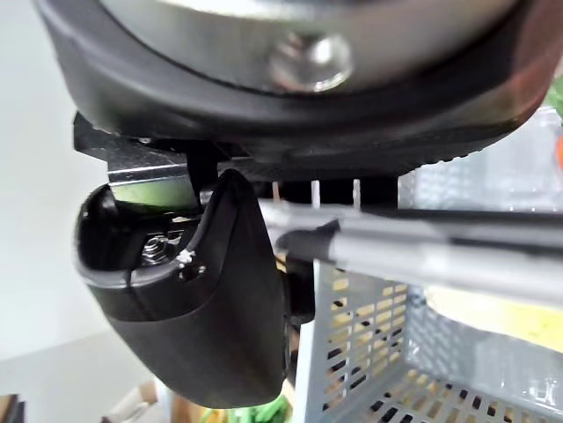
which is deeper the surface at (427,264) or the surface at (395,191)
Options: the surface at (427,264) | the surface at (395,191)
Answer: the surface at (395,191)
which is deeper the surface at (481,383) or the surface at (79,132)
Options: the surface at (481,383) | the surface at (79,132)
Answer: the surface at (481,383)
which is deeper the surface at (423,70) or the surface at (201,380)
Options: the surface at (201,380) | the surface at (423,70)
Answer: the surface at (201,380)
